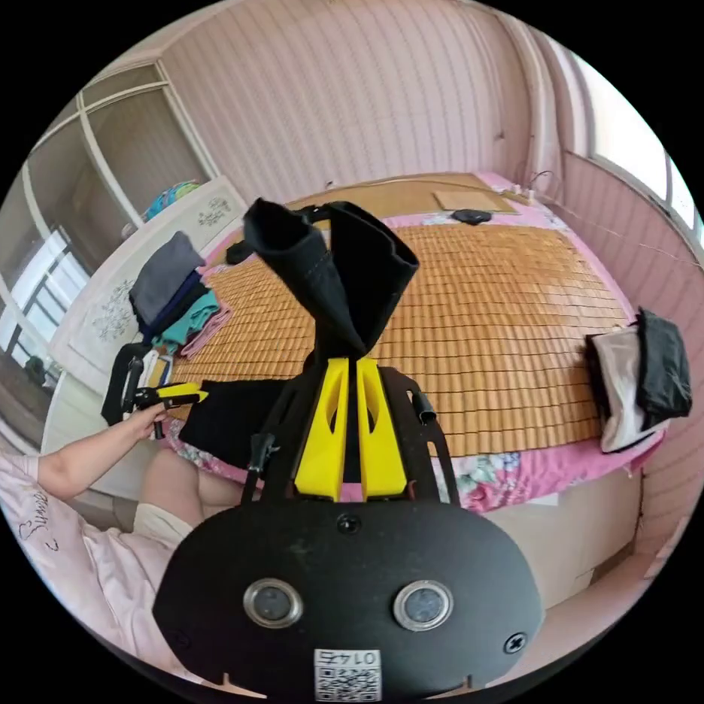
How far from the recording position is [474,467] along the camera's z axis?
297 millimetres

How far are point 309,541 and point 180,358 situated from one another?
37.58 inches

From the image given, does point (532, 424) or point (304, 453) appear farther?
point (532, 424)

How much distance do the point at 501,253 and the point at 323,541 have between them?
837mm

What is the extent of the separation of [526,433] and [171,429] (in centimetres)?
96.8

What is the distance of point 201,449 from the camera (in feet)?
1.456

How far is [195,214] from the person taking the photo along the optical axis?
1.135m

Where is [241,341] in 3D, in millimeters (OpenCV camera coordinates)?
(-363, -37, 638)

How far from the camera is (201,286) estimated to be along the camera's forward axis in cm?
63.6

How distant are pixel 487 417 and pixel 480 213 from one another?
90.5 cm

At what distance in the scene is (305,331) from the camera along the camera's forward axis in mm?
580

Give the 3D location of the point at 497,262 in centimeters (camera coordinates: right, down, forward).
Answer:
(46.6, -28.6, 54.8)

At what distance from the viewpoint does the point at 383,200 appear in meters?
1.054

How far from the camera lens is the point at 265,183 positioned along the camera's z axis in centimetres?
144.9

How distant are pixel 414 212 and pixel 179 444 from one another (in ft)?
4.389

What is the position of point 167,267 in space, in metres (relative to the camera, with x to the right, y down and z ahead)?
(-0.669, -0.313, 0.553)

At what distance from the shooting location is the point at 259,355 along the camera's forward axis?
0.577 m

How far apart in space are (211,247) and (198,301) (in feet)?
3.584

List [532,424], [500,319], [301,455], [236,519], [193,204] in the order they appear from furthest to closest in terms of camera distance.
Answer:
[193,204] > [500,319] > [532,424] > [301,455] > [236,519]

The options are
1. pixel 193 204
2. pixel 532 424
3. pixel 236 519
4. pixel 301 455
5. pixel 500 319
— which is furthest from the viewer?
pixel 193 204

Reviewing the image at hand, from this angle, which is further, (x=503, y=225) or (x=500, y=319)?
(x=503, y=225)

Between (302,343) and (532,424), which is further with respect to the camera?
(302,343)

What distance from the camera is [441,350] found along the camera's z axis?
0.437m
